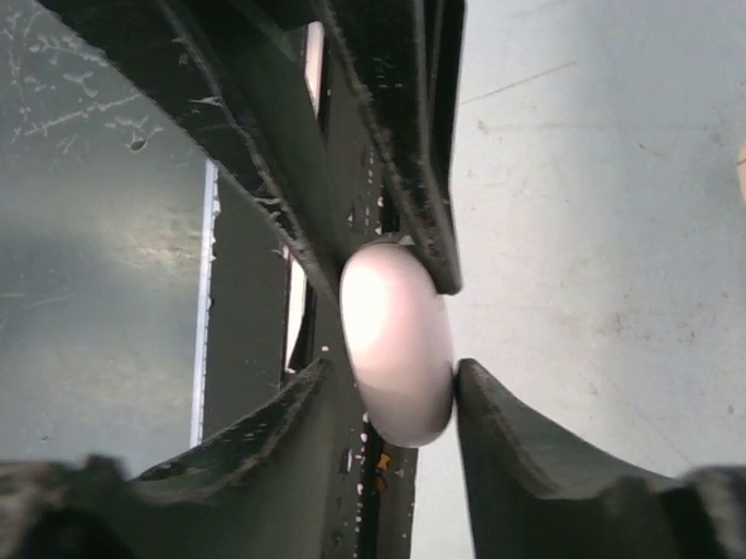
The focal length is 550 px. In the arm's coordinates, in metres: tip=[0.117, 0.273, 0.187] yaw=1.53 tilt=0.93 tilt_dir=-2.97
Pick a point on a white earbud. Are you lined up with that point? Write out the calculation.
White earbud: pixel (396, 327)
Spot straight below the gripper: (393, 368)
Error right in the picture: about 0.010 m
Error up in the picture: about 0.011 m
Picture right, in the arm's axes = (cos(yaw), sin(yaw)) = (cos(1.53), sin(1.53)) = (0.041, 0.999)
Picture up, in the arm's axes = (-sin(yaw), cos(yaw)) = (-0.999, 0.041)
Move = error right * picture right + error up * picture up = 0.010 * (0.041, 0.999) + 0.011 * (-0.999, 0.041) = (-0.011, 0.010) m
Target = tip + move = (0.117, 0.273) + (-0.011, 0.010) = (0.106, 0.283) m
Distance to move = sqrt((-0.011)^2 + 0.010^2) = 0.015 m
Lined up (within 0.02 m)? 0.015 < 0.02, so yes
